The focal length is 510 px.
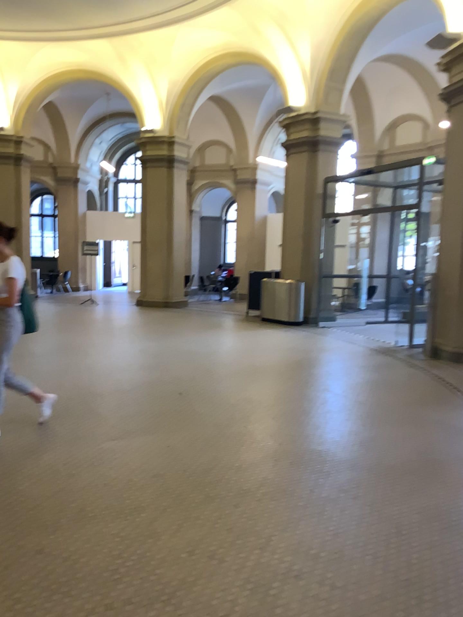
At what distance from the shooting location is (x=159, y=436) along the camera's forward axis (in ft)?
13.9

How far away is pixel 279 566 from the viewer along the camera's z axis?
99.8 inches

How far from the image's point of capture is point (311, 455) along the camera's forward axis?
12.9 feet

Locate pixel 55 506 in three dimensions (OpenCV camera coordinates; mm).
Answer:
(-1052, 1229, 3061)

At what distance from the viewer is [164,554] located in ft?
8.57

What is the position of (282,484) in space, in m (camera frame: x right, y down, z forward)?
(0.35, 1.23, 3.43)

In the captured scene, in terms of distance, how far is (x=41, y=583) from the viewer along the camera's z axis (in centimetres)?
236

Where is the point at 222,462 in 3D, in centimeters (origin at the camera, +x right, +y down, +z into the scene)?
(-6, 119, 375)

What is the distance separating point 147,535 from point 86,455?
3.95 ft

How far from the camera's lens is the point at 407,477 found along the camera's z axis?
363cm

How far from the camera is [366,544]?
276 centimetres

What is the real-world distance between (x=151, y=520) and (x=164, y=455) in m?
0.93

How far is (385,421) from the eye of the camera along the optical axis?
15.6ft

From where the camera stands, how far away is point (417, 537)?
9.34 feet
